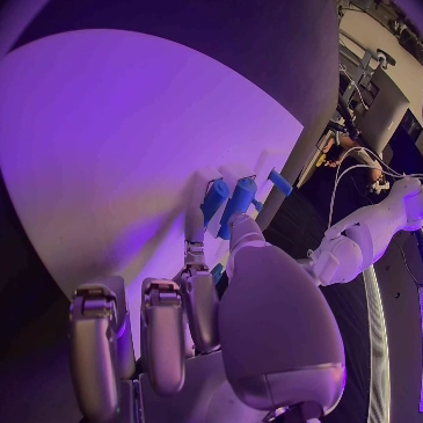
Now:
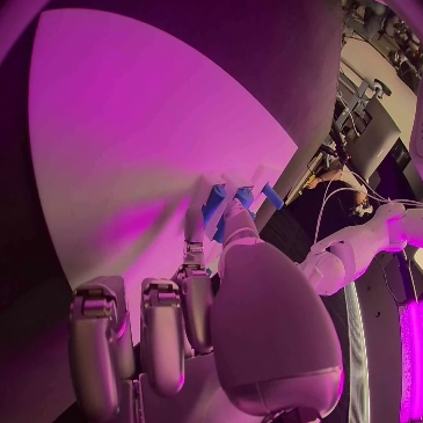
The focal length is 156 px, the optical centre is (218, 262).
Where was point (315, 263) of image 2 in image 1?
[330, 250]
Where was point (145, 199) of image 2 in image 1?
[137, 208]
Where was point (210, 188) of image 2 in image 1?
[206, 184]
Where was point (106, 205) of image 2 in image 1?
[95, 223]
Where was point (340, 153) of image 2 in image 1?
[349, 129]
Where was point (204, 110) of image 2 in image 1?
[188, 103]
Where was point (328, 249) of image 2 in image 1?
[343, 233]
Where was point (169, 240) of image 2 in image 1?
[172, 243]
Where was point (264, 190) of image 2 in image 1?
[271, 177]
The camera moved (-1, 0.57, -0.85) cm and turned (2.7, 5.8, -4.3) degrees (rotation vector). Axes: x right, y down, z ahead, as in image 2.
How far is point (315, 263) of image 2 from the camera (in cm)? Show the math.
In image 1: (330, 250)
Lens distortion: too large to triangulate
Depth by eye ~ 31.8 cm
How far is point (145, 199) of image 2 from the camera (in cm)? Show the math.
In image 1: (137, 208)
Lens distortion: too large to triangulate
Depth by eye ~ 9.3 cm
